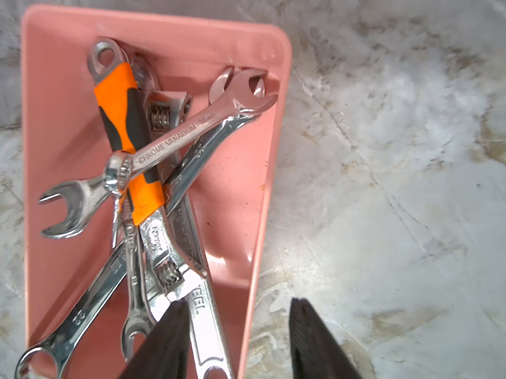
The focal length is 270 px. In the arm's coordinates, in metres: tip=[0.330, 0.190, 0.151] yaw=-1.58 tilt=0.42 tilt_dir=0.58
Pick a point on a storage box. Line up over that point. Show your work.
Storage box: at (70, 116)
Going straight down, the gripper lands at: (281, 205)
Gap right in the picture: about -0.147 m
Gap up in the picture: about 0.067 m
Picture right, in the arm's axes = (cos(yaw), sin(yaw)) = (cos(-1.58), sin(-1.58)) = (-0.009, -1.000)
Picture up, in the arm's axes = (-sin(yaw), cos(yaw)) = (1.000, -0.009)
Move = gap right * picture right + gap up * picture up = -0.147 * (-0.009, -1.000) + 0.067 * (1.000, -0.009) = (0.068, 0.146) m
Target = tip + move = (0.330, 0.190) + (0.068, 0.146) = (0.398, 0.336) m
Distance to move = sqrt(0.068^2 + 0.146^2) = 0.161 m
Already lined up (within 0.02 m)? 0.161 >= 0.02, so no
